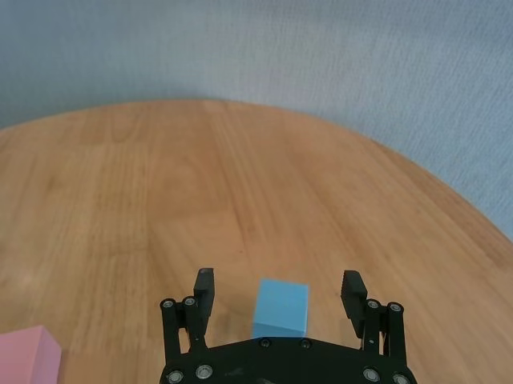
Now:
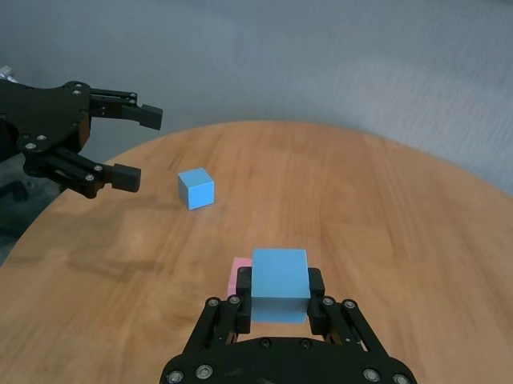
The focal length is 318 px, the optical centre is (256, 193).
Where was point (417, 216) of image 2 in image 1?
[267, 182]
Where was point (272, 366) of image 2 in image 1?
on the gripper
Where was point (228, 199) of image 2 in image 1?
[10, 234]
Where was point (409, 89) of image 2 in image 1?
[234, 38]
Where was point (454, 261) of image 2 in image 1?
[311, 224]
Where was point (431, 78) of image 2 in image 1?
[251, 20]
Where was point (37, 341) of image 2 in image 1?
out of view
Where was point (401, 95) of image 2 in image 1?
[228, 47]
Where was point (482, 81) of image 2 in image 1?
[301, 14]
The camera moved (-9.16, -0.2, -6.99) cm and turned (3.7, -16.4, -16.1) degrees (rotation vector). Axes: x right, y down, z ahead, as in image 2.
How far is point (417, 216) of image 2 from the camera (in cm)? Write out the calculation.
In image 1: (267, 182)
Lens distortion: small
Corrected for the turn = (267, 182) rotated by (-3.7, 16.4, 16.1) degrees = (360, 219)
Parallax in x = 360 − 417 = -57 px
Pixels from centre = 360 − 256 = 104 px
Depth = (focal length × move right − pixels from centre × move ahead) / parallax = (318 × (-9.16) − 104 × (-6.99)) / (-57) = (-2912.88 − (-726.96)) / (-57) = -2185.92 / (-57) = 38.3 cm
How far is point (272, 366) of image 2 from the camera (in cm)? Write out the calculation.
In image 1: it moves with the camera, so can't triangulate
Estimated depth ≈ 10.4 cm
